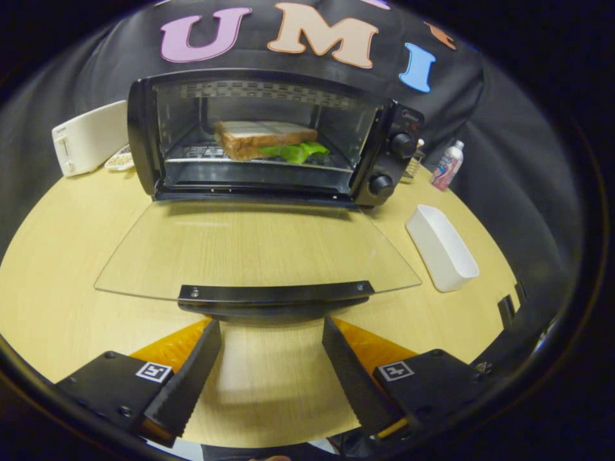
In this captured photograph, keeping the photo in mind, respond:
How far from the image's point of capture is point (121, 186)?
23.3cm

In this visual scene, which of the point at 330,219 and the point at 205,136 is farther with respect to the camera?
the point at 205,136

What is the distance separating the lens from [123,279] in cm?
14.1

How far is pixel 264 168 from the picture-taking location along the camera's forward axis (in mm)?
257

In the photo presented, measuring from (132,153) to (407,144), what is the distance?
0.318 metres

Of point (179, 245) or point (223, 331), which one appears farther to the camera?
point (179, 245)

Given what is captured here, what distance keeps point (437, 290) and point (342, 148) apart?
264 mm

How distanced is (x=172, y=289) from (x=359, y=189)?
257 millimetres

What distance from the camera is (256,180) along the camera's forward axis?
0.253 meters

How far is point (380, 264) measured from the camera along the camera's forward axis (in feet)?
0.799

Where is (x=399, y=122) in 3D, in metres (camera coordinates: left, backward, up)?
(-0.114, -0.200, 0.145)

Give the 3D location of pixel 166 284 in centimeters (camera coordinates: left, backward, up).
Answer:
(12.8, -15.5, -5.7)

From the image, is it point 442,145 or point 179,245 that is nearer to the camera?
point 179,245

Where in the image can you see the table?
(54,257)

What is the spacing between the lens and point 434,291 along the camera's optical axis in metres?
0.232

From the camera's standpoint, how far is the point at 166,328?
0.126 metres

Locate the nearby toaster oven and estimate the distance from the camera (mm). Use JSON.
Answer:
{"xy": [274, 137], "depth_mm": 206}

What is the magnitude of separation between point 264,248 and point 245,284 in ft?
0.175

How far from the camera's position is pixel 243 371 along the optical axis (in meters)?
0.120
